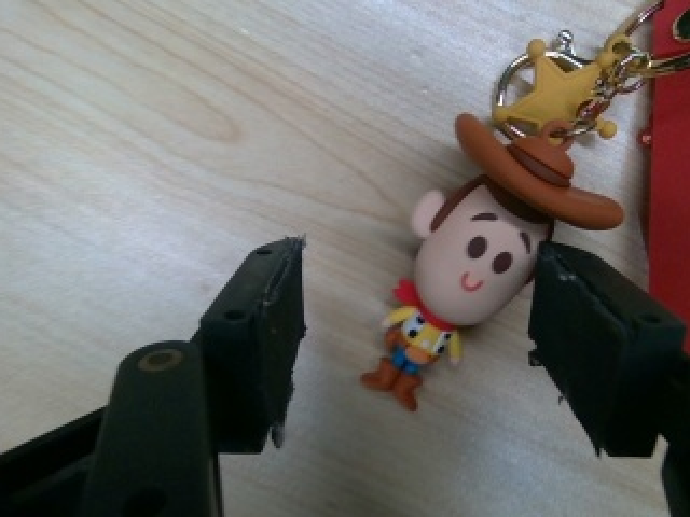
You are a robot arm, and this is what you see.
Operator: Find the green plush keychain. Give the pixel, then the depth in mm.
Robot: I can't spot any green plush keychain.
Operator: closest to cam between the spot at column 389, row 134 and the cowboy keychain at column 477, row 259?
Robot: the cowboy keychain at column 477, row 259
